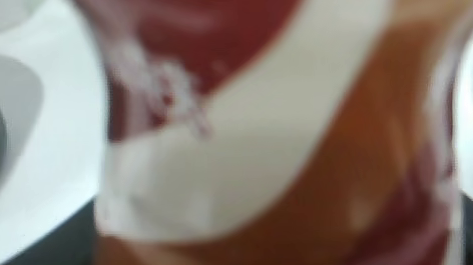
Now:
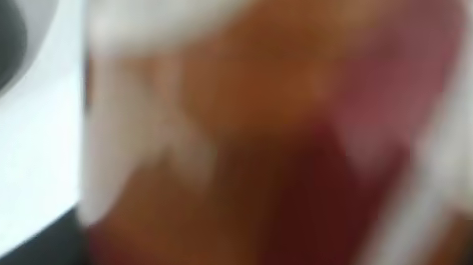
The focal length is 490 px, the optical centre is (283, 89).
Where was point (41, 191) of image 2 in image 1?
out of view
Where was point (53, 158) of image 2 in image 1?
out of view
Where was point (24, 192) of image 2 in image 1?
out of view
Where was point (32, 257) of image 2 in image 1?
on the gripper
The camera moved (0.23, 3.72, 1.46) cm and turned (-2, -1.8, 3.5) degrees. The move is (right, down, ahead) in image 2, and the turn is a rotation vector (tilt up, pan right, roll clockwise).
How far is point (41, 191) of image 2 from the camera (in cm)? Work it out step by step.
In image 1: out of view, so can't triangulate
Depth ≈ 15.5 cm
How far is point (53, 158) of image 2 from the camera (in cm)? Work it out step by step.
In image 1: out of view, so can't triangulate
Depth ≈ 16.5 cm
